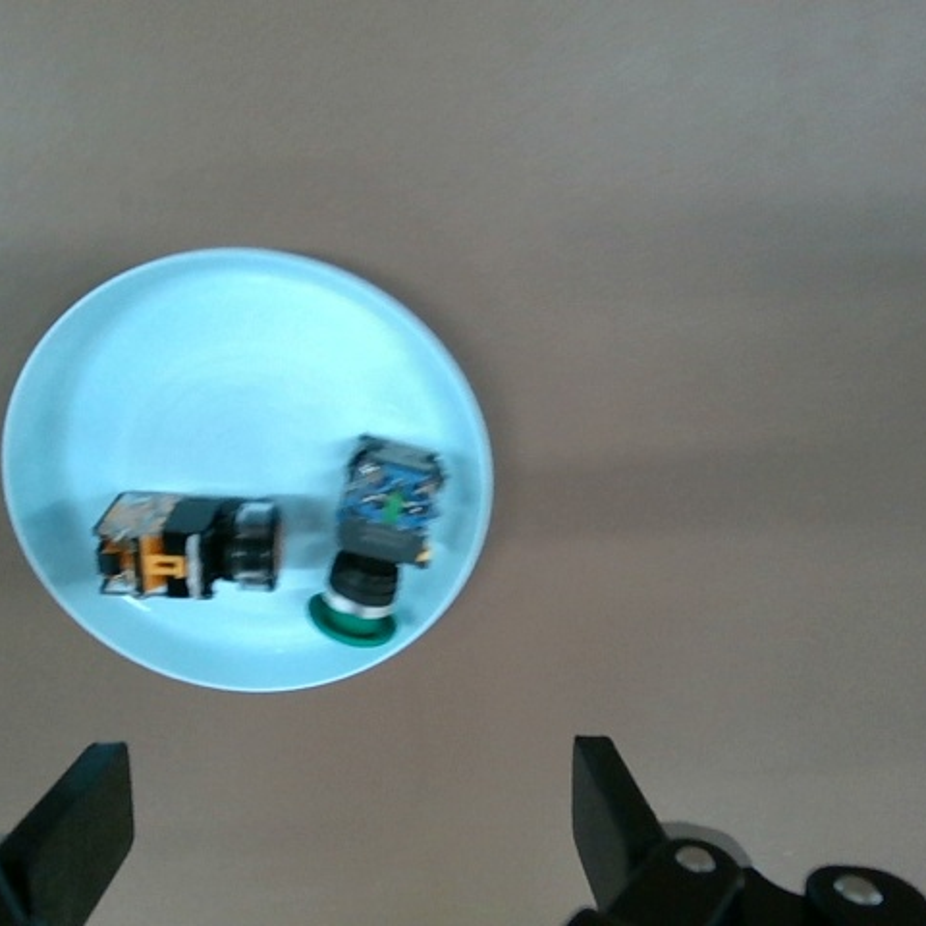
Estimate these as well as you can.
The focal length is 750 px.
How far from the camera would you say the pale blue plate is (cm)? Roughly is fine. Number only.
28
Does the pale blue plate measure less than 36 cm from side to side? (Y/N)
Y.
